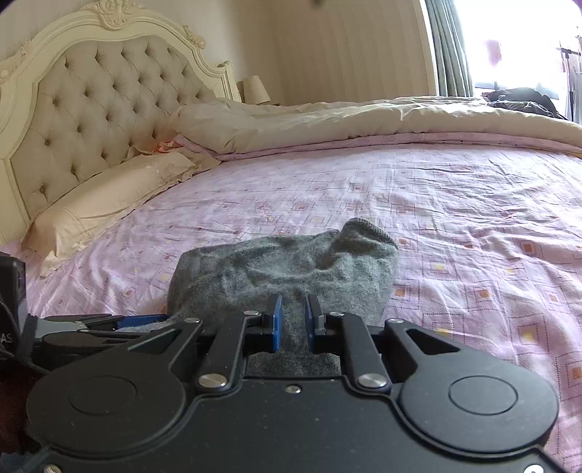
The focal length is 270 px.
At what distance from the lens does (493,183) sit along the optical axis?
1.256ft

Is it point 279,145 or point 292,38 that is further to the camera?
point 292,38

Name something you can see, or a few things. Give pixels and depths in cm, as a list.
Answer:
- tufted headboard (102, 106): 85.6 cm

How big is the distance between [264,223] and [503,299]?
1.101ft

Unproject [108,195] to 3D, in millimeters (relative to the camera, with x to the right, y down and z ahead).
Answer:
(-553, -128, 667)

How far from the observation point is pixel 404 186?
435 millimetres

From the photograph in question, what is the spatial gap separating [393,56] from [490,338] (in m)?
2.287

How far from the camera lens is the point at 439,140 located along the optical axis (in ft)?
2.246

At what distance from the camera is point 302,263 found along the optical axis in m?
0.227

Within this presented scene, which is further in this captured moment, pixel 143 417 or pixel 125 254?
pixel 125 254

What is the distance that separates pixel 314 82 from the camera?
226.7cm

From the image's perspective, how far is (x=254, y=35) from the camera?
1.910 meters

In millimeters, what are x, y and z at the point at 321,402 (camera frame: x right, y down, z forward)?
(6, 35, 51)

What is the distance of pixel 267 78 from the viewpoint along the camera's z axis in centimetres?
218.9

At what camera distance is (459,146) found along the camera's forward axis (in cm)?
62.9

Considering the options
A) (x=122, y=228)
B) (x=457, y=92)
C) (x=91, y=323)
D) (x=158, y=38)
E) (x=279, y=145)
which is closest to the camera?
(x=91, y=323)

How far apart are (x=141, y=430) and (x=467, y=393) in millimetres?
69

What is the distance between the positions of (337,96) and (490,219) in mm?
2298
